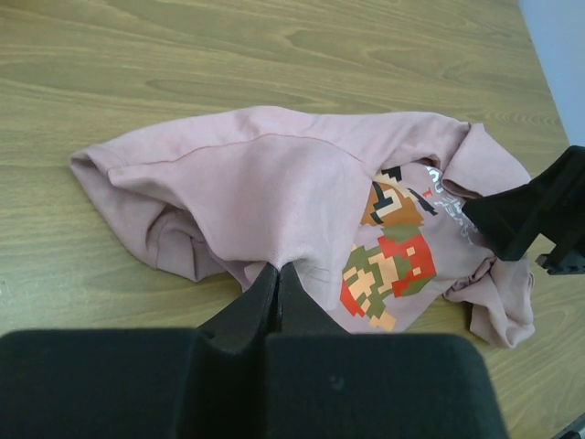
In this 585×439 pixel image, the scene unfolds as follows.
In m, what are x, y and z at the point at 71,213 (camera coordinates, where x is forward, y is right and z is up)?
(0.229, -0.144, 0.007)

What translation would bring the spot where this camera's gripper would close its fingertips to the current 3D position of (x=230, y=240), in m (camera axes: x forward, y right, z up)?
(0.063, -0.032, 0.009)

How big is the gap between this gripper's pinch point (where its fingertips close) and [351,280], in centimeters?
17.0

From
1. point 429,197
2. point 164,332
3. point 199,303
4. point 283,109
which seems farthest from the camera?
point 429,197

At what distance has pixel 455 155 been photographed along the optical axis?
15.89 inches

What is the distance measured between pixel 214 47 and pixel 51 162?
0.551 feet

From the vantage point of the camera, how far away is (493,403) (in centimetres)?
2.9

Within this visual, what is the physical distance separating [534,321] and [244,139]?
41.5 cm

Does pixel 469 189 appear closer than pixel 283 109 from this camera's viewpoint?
No

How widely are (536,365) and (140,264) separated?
0.45 m

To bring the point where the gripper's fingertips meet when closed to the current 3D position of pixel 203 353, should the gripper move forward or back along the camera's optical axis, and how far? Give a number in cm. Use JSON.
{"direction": "back", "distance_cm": 11.0}

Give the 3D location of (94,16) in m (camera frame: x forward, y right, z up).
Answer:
(0.269, -0.152, 0.157)

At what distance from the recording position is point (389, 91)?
41.7 centimetres

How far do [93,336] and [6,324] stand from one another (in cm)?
22.4

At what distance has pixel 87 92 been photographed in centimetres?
25.2

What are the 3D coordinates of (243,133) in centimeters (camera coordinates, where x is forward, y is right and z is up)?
(28.2, -4.0, 7.2)

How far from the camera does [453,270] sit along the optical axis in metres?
0.34

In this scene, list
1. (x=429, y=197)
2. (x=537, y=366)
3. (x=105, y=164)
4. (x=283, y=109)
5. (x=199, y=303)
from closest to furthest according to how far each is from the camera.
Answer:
1. (x=105, y=164)
2. (x=199, y=303)
3. (x=283, y=109)
4. (x=429, y=197)
5. (x=537, y=366)

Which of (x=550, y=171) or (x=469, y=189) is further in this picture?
(x=469, y=189)

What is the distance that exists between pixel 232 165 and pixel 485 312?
28.7 centimetres

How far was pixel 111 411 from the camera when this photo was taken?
0.03m

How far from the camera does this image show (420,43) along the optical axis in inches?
18.72

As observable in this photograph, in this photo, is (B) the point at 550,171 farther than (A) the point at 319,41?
No

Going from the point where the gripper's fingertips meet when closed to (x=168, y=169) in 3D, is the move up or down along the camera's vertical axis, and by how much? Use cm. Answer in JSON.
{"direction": "up", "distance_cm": 5.4}

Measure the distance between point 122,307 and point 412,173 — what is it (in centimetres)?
29.8

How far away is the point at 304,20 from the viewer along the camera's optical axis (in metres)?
0.38

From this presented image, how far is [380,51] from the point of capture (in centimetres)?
42.8
